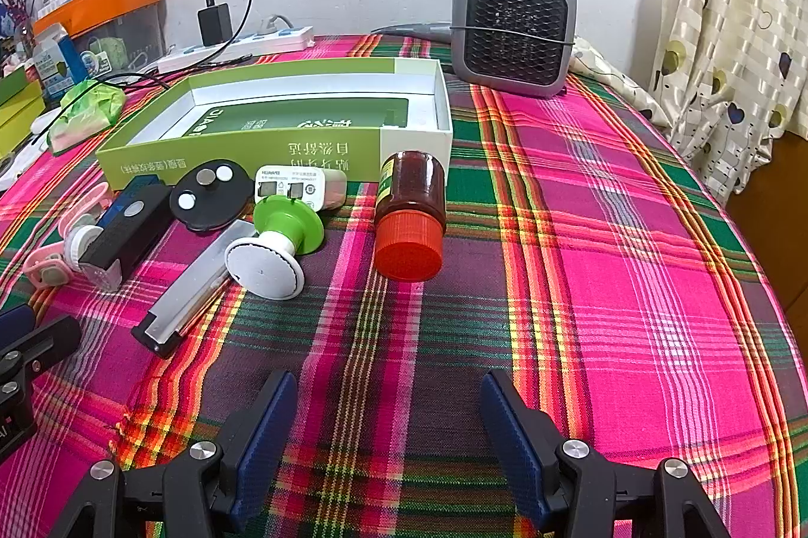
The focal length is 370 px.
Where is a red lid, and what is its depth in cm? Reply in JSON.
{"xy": [409, 238], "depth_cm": 13.5}
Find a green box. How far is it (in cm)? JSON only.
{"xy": [389, 104], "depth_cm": 27.2}
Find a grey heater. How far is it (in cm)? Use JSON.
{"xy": [512, 18], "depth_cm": 25.0}
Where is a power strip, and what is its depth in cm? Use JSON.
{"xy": [290, 40], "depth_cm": 41.7}
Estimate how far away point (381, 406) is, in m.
0.119
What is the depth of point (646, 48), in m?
0.507
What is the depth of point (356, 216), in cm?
18.2
